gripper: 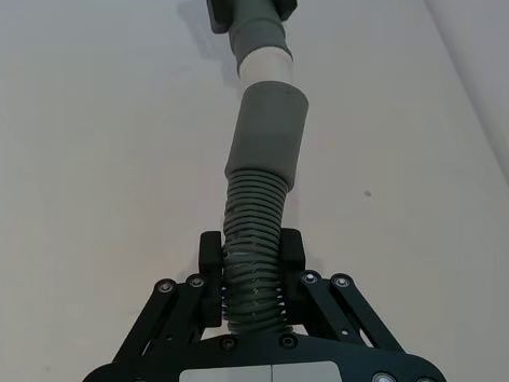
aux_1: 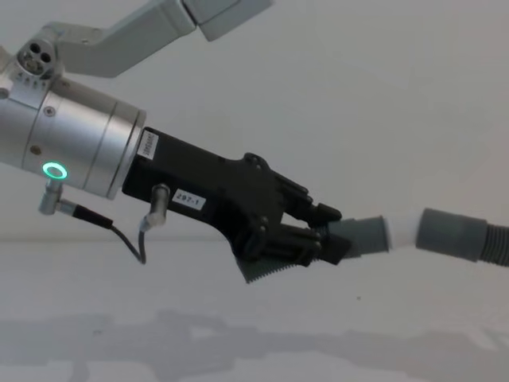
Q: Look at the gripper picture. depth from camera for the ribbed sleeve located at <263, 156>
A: 17.0 cm
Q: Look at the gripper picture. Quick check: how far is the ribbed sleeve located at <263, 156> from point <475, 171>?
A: 26.5 cm
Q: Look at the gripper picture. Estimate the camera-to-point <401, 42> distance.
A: 40.0 cm
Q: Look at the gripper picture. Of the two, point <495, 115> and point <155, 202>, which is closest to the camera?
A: point <155, 202>
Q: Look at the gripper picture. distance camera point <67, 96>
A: 30.2 cm
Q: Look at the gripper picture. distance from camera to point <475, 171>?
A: 36.3 cm
